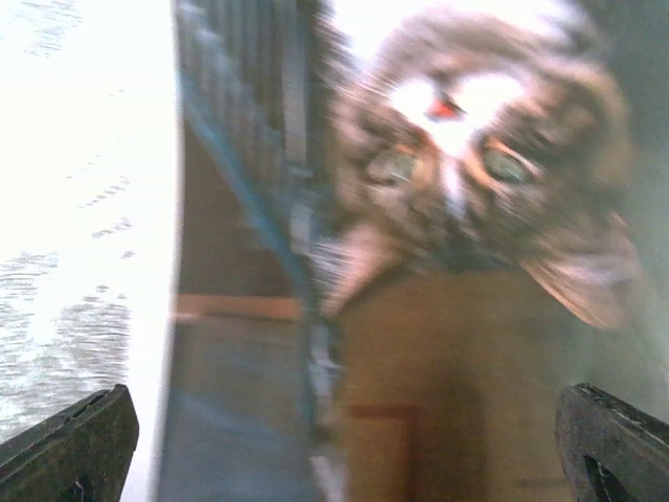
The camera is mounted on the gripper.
Please tell me the depth of the point at column 365, row 91 as seen from the camera. [meters] Format: JSON

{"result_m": 0.181}

Compute the depth of the point at column 271, row 110 in camera coordinates. [meters] Format: JSON

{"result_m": 0.191}

camera distance: the point at column 648, row 400 less than the point at column 26, row 202? Format: JSON

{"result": true}

I'm wondering how far the point at column 656, row 238 is from the point at column 271, row 110. [meters] Format: JSON

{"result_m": 0.147}

